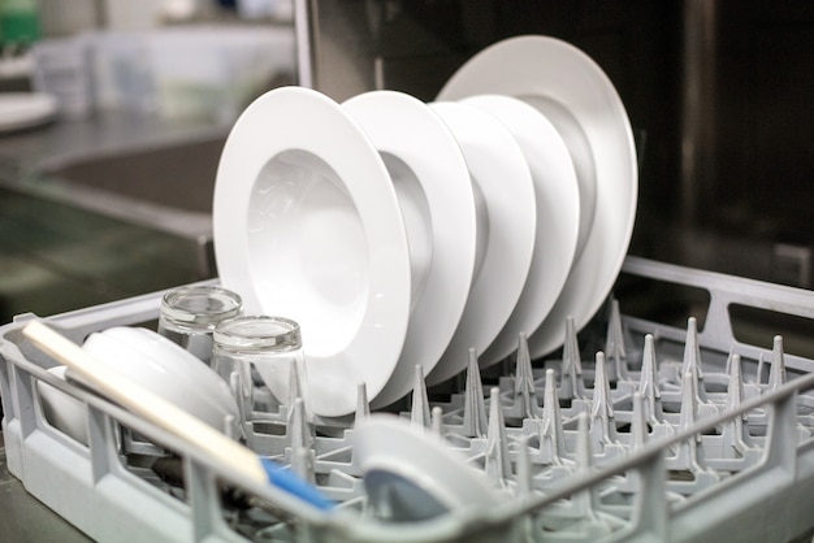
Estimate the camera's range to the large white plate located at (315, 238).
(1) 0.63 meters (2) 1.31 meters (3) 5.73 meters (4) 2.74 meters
(2) 1.31 meters
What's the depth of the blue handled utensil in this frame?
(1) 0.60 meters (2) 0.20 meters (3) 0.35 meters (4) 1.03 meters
(4) 1.03 meters
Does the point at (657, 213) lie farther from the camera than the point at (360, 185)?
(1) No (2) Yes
(2) Yes
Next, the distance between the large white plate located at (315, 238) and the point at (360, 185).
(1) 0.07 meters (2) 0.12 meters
(2) 0.12 meters
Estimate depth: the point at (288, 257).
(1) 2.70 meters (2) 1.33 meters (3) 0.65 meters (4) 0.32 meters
(2) 1.33 meters
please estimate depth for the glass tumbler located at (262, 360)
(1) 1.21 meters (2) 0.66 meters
(1) 1.21 meters
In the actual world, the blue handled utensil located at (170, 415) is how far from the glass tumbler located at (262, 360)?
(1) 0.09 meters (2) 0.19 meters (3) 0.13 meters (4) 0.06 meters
(2) 0.19 meters
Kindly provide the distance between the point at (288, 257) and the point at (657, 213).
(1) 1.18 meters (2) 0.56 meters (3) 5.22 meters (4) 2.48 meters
(2) 0.56 meters
